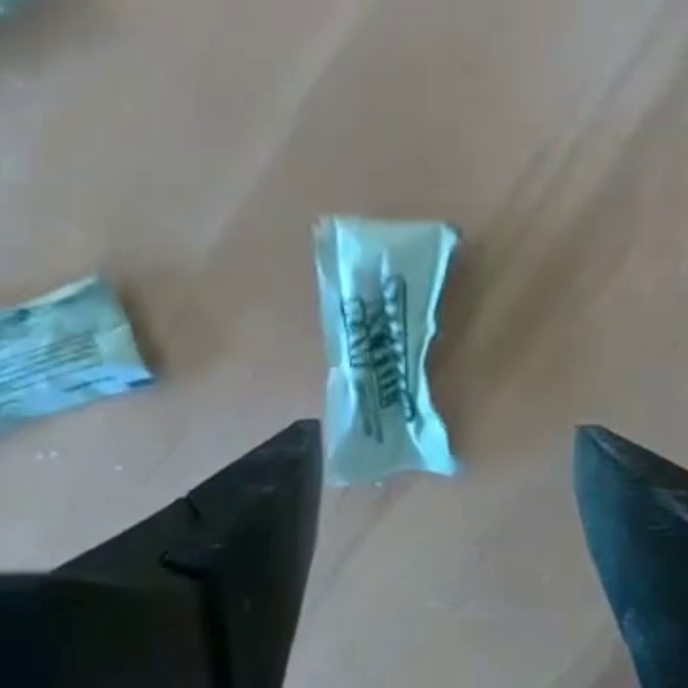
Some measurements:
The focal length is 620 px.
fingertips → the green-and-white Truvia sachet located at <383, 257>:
49 millimeters.
